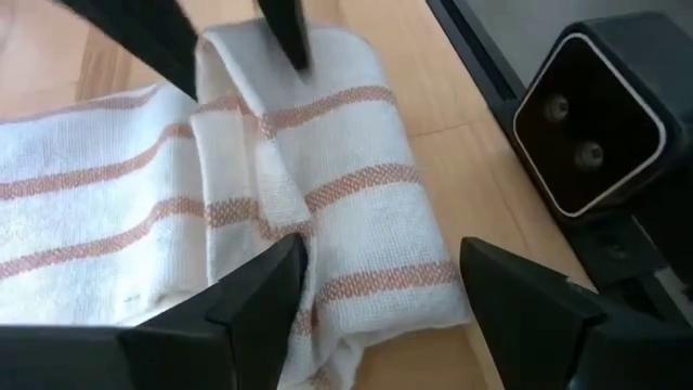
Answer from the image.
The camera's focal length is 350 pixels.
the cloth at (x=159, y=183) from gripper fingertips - 8.8 centimeters.
